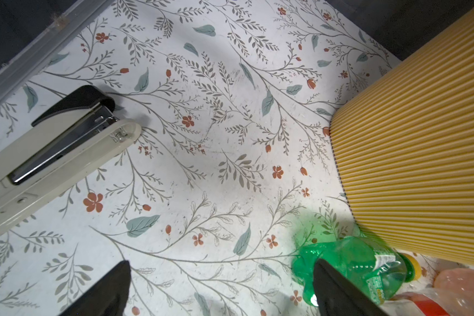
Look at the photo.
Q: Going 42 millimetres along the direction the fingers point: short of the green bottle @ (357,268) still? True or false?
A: true
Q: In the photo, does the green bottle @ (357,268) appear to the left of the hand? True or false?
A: false
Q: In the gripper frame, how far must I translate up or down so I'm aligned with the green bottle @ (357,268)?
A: down: 83 millimetres
